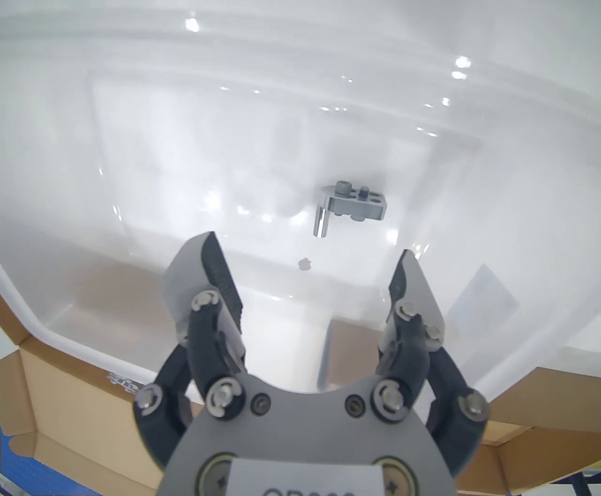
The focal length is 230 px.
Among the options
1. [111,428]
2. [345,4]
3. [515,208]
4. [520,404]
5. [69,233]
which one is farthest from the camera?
[111,428]

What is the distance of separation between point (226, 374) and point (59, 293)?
0.722ft

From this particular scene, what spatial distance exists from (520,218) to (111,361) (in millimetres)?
290

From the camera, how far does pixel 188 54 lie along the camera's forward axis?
122 mm

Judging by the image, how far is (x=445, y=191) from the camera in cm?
13.5

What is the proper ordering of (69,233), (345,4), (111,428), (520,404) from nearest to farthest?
(345,4) → (520,404) → (69,233) → (111,428)

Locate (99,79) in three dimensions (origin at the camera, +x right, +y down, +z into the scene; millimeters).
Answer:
(-133, -114, 137)

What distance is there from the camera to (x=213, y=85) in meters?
0.13

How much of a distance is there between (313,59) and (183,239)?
0.537 ft

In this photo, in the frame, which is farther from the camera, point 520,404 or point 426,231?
point 520,404

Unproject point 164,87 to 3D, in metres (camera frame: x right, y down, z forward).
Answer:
(-0.084, -0.102, 0.134)

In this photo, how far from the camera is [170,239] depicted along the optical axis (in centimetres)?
19.9

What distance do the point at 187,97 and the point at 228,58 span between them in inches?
1.40

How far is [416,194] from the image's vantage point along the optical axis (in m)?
0.14

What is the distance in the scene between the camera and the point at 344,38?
106 mm

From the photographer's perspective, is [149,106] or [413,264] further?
[149,106]

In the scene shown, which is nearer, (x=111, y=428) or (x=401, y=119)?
(x=401, y=119)

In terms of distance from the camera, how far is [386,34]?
0.10 meters

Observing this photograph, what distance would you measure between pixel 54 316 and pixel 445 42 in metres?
0.32

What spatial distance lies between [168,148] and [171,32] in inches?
2.61

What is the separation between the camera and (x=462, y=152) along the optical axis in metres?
0.12

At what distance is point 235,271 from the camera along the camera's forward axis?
0.20 metres

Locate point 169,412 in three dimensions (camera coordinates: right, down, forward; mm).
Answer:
(-40, 51, 67)
